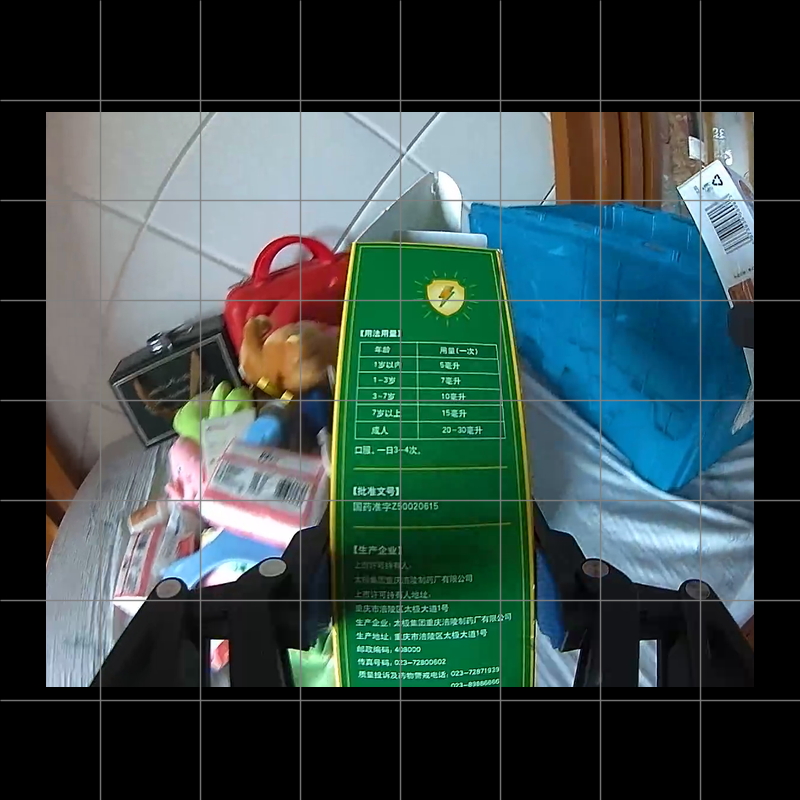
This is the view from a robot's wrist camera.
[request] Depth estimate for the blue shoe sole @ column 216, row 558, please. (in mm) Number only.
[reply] 306
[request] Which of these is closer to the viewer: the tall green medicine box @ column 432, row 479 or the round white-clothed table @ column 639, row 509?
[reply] tall green medicine box
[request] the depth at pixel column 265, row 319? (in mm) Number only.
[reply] 501
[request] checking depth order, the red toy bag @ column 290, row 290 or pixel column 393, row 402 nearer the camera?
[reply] pixel column 393, row 402
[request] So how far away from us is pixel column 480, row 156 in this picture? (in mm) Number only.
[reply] 695
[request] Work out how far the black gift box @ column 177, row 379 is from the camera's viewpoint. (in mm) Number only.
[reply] 592
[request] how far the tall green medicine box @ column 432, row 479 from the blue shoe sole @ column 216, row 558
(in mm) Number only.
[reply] 320
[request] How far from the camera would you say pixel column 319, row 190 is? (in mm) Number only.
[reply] 620
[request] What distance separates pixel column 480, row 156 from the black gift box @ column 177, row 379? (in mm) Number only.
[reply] 802
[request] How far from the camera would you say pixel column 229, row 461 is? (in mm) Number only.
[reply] 317
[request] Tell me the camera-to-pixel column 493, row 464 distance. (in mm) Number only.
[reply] 92
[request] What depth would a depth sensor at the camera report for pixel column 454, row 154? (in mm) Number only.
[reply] 672
